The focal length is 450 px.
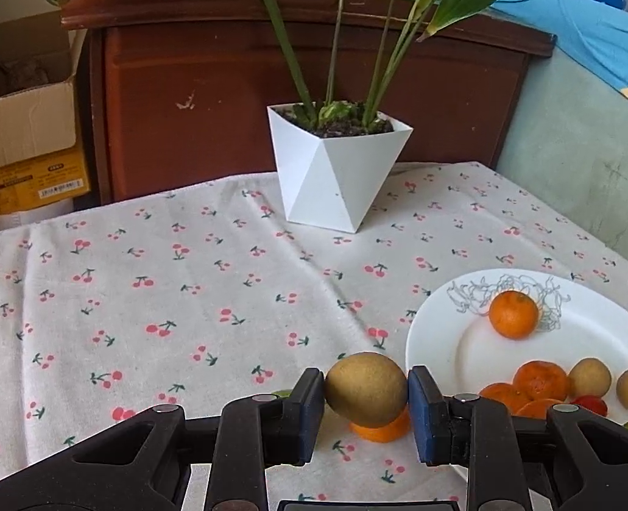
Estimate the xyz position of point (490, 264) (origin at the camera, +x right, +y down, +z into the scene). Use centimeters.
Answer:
(13.7, 0.7, 33.7)

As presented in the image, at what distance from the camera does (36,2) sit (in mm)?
510

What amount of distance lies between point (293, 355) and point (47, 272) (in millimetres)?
177

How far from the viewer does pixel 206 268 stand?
299 mm

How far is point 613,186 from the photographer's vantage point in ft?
1.312

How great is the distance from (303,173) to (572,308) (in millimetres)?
216

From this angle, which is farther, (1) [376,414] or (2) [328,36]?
(2) [328,36]

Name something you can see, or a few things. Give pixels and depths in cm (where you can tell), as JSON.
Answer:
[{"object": "orange fruit", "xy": [382, 433]}, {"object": "dark wooden cabinet", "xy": [226, 97], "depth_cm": 33.9}, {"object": "white faceted pot", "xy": [337, 170], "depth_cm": 31.2}, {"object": "brown fruit", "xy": [365, 387], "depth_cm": 13.5}, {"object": "worktop", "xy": [124, 286], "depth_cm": 27.3}]

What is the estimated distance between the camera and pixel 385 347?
25.6 centimetres

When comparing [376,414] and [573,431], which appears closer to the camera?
[573,431]

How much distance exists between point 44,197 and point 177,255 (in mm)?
257

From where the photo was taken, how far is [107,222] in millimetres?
325

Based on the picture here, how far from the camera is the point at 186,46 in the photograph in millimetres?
298

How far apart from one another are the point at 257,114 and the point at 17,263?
0.724 ft

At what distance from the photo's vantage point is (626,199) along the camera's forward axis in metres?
0.388

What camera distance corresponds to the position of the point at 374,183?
338mm

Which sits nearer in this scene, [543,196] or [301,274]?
[301,274]

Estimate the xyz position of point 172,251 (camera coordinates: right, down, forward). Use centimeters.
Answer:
(-10.0, -0.3, 31.0)
